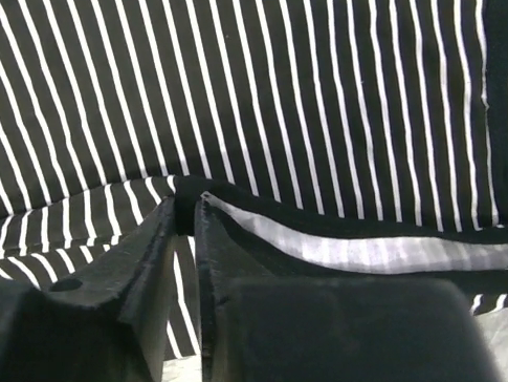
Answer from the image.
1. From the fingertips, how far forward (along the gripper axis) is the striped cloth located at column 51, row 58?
About 6.1 centimeters along the axis.
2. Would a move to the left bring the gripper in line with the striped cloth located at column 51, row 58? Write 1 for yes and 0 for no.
1
